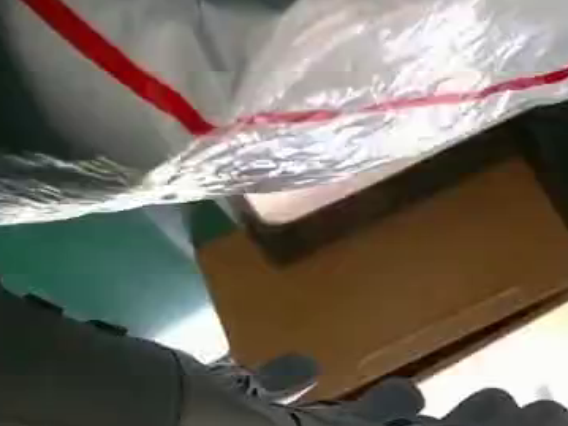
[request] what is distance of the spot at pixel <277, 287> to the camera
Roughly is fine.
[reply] Roughly 38 centimetres.
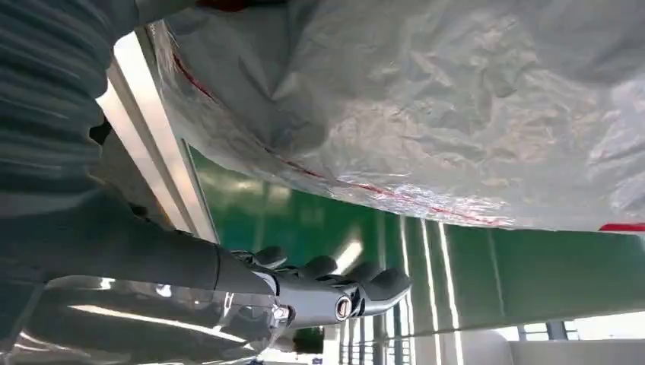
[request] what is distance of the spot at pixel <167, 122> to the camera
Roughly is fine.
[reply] Roughly 19 centimetres.
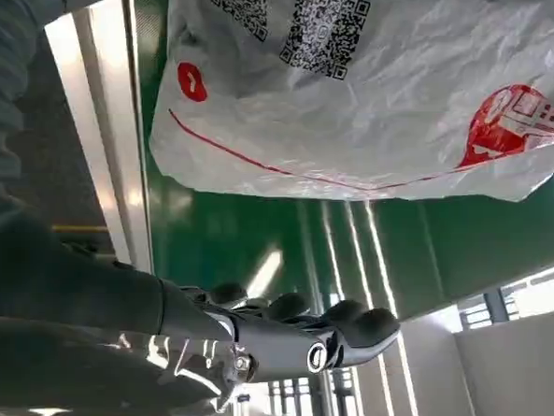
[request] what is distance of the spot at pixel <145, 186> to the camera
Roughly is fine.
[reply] Roughly 34 centimetres.
